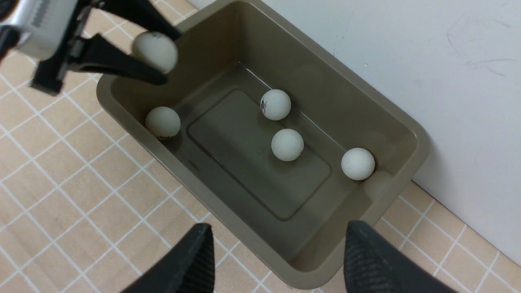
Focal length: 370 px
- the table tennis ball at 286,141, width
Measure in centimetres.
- Somewhere near 3.9 cm.
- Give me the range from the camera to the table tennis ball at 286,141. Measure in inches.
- Close to 17.4 in.
